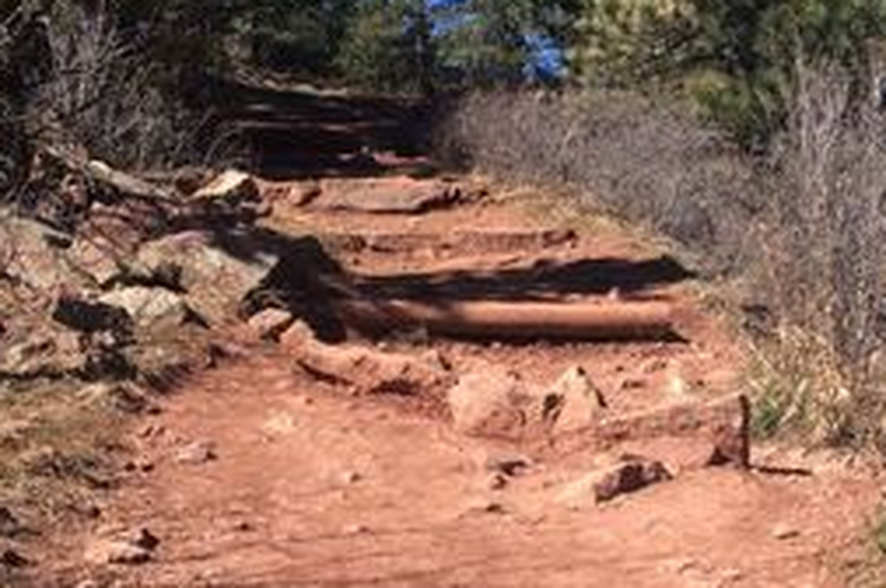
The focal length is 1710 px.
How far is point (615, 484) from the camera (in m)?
5.350
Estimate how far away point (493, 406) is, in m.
6.555
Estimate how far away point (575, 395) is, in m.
6.426
